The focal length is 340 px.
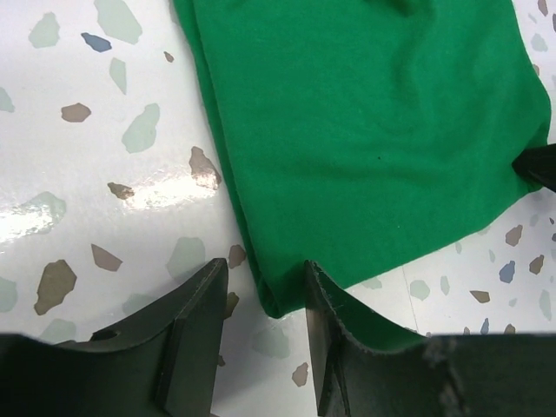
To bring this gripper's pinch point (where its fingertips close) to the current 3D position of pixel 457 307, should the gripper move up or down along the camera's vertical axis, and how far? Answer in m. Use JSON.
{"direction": "down", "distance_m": 0.035}

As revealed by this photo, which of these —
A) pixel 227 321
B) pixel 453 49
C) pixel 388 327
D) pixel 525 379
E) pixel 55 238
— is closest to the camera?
pixel 525 379

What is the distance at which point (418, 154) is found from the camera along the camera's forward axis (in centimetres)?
18.5

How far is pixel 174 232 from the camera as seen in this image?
0.478 feet

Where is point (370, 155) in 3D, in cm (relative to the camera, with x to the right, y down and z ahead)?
(4.4, -2.9, 17.2)

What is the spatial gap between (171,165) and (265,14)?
85mm

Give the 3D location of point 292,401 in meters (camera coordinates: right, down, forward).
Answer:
(0.004, 0.091, 0.160)

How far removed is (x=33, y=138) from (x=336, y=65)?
0.14 m

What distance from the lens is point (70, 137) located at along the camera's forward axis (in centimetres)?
13.3

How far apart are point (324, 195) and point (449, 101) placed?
10.3 centimetres

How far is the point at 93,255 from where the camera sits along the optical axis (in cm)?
13.3

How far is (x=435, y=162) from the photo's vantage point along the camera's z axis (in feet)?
0.61

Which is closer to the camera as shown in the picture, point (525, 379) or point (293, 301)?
point (525, 379)

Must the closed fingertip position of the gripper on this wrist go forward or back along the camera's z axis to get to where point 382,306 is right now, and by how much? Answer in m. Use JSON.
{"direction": "forward", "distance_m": 0.036}

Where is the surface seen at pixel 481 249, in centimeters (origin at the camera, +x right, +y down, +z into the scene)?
(12.9, 2.5, 21.8)

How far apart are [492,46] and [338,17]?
10.9 cm

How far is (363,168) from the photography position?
0.17 metres

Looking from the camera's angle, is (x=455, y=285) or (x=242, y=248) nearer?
(x=242, y=248)

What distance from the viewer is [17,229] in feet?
0.41

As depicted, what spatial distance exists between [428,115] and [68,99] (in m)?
0.18

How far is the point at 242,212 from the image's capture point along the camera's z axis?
0.16m

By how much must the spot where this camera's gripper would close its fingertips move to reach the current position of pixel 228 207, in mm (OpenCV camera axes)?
(-17, -26, 8)

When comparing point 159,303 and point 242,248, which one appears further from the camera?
point 242,248

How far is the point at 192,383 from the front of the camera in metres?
0.09

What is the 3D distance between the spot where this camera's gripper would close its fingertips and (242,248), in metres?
0.02

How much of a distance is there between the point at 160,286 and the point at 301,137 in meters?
0.09

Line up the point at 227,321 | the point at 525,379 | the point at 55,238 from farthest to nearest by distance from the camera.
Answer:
1. the point at 227,321
2. the point at 55,238
3. the point at 525,379
